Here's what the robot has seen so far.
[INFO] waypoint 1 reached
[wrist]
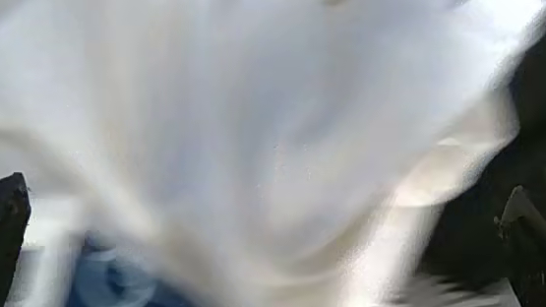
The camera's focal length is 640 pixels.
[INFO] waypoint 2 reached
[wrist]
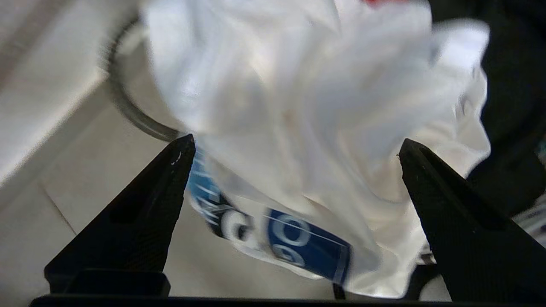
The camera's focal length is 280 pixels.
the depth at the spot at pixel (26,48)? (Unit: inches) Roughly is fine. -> 15 inches
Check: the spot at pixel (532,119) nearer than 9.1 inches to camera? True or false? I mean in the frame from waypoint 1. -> false
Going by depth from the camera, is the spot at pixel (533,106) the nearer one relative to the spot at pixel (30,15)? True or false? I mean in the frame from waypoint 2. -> true
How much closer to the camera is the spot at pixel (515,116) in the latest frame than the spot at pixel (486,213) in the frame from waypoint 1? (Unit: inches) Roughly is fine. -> 3 inches
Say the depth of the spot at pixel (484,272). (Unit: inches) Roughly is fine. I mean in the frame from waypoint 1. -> 12 inches
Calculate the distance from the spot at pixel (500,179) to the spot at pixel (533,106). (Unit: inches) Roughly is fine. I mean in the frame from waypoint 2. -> 3 inches
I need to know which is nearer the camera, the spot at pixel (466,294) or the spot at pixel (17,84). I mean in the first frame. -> the spot at pixel (17,84)
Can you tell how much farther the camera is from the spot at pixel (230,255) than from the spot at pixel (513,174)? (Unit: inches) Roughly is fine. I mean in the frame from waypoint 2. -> 16 inches
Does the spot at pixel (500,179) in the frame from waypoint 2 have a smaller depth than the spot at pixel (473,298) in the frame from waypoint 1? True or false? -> true
